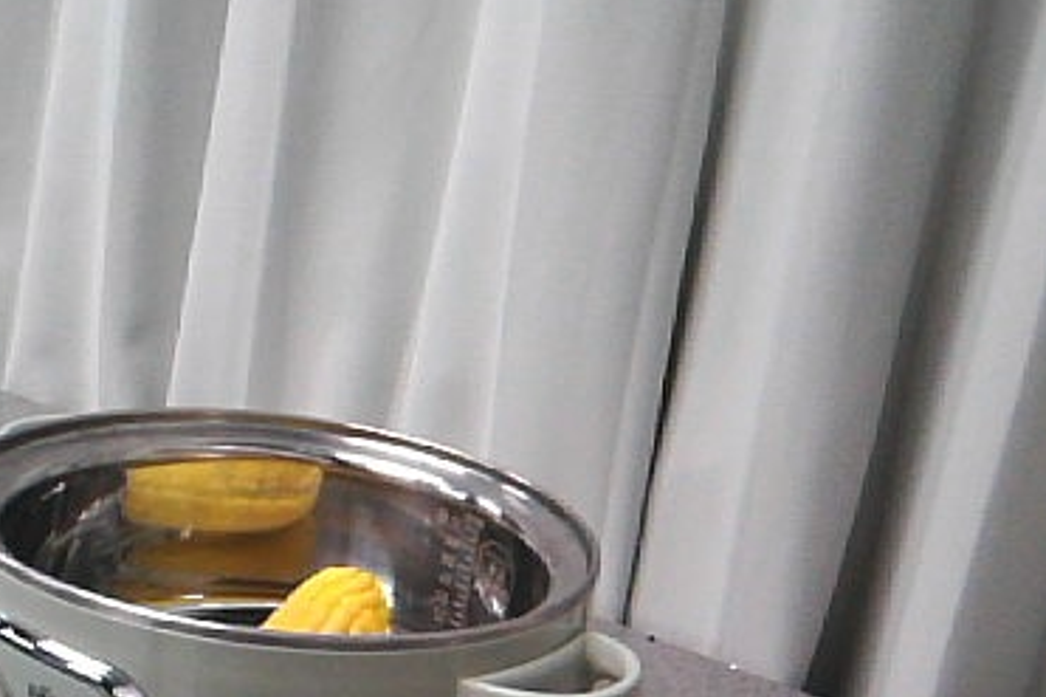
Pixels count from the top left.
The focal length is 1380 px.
How wide must the gripper open to fit around the corn near (207, 492), in meters? -> 0.033
What's the biggest dimension of the corn near (207, 492), in meters? -> 0.084
